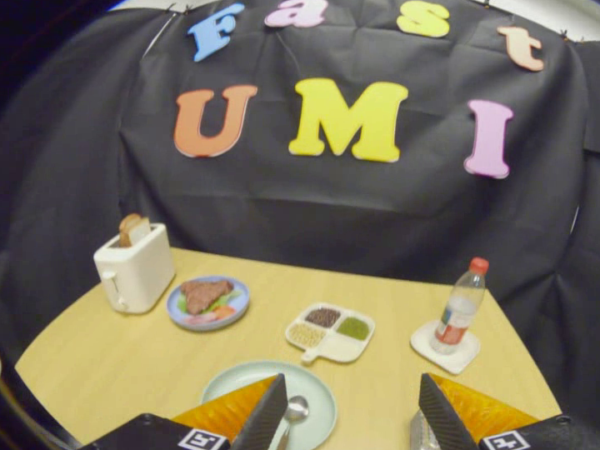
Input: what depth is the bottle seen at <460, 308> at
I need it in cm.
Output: 38.0 centimeters
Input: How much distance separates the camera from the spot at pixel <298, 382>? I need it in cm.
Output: 36.9 centimeters
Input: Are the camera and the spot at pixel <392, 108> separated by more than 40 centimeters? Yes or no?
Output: yes
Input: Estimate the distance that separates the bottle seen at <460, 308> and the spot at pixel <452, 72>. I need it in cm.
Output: 81.9 centimeters
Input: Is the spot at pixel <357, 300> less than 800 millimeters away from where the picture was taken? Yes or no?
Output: yes
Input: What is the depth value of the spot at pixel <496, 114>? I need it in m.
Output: 0.622 meters
